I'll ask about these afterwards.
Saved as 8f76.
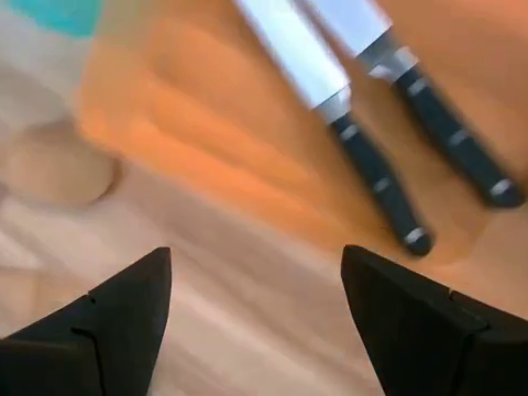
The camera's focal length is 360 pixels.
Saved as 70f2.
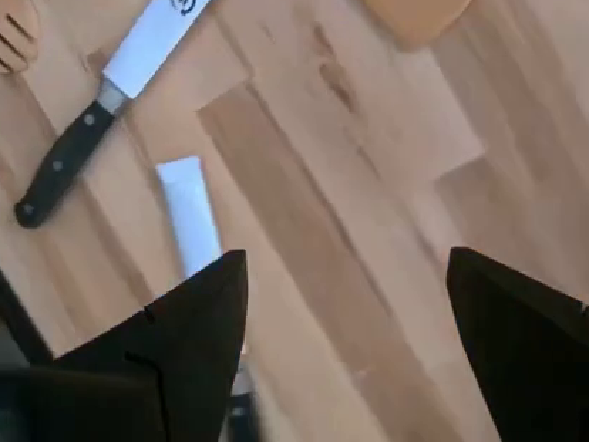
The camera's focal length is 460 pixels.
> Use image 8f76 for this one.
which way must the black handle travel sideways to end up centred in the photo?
left
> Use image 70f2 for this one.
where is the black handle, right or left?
left
